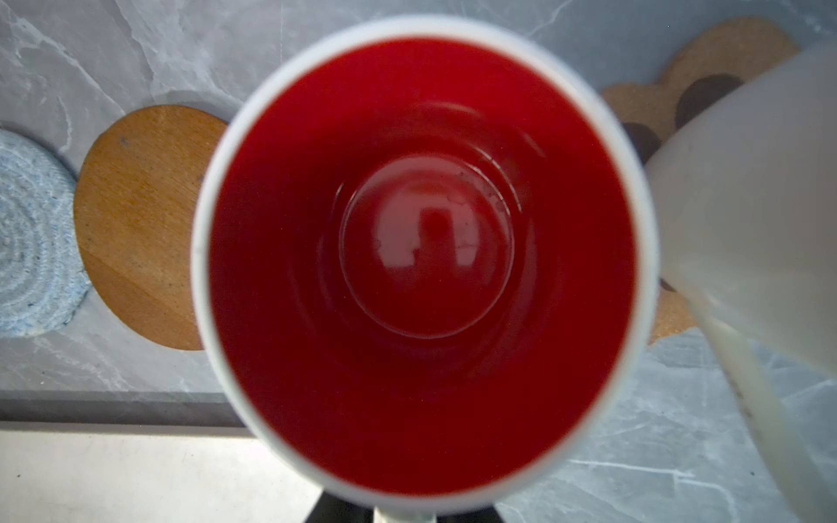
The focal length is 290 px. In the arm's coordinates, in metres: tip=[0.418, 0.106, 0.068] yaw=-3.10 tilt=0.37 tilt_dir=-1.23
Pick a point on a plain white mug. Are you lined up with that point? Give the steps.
Plain white mug: at (746, 227)
Spot straight below the gripper: (417, 348)
Offset right in the picture ≈ 0.078 m
Offset up in the picture ≈ 0.059 m
Picture right, in the arm's axes = (cos(yaw), sin(yaw)) = (cos(-3.10), sin(-3.10)) = (-0.999, -0.042)
Picture up, in the arm's axes = (-sin(yaw), cos(yaw)) = (0.042, -0.999)
Move = offset right × picture right + offset up × picture up = 0.078 × (-0.999, -0.042) + 0.059 × (0.042, -0.999) = (-0.075, -0.062) m
New position = tip + move = (0.418, 0.106) + (-0.075, -0.062) = (0.343, 0.044) m
Length of the move = √((-0.075)² + (-0.062)²) = 0.097 m
Lined up (within 0.02 m)? 0.097 ≥ 0.02, so no
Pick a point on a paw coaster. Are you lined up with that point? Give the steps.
Paw coaster: at (725, 55)
Spot straight below the gripper: (417, 348)
Offset right in the picture ≈ 0.121 m
Offset up in the picture ≈ 0.120 m
Picture right, in the arm's axes = (cos(yaw), sin(yaw)) = (cos(-3.10), sin(-3.10)) = (-0.999, -0.042)
Picture up, in the arm's axes = (-sin(yaw), cos(yaw)) = (0.042, -0.999)
Move = offset right × picture right + offset up × picture up = 0.121 × (-0.999, -0.042) + 0.120 × (0.042, -0.999) = (-0.116, -0.125) m
New position = tip + move = (0.418, 0.106) + (-0.116, -0.125) = (0.302, -0.019) m
Length of the move = √((-0.116)² + (-0.125)²) = 0.171 m
Lined up (within 0.02 m)? 0.171 ≥ 0.02, so no
